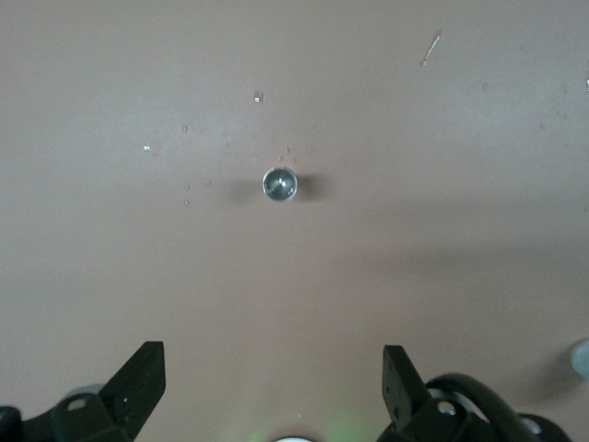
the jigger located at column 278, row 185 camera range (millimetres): 533
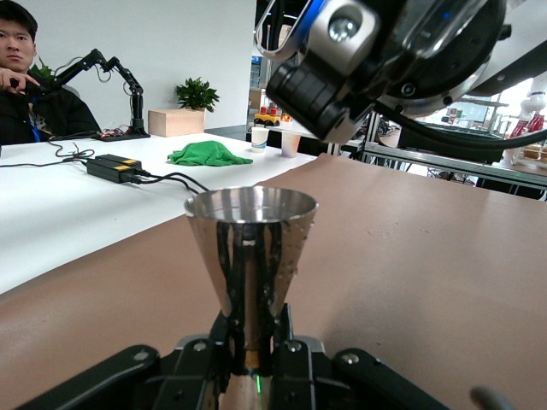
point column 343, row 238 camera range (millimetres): 576
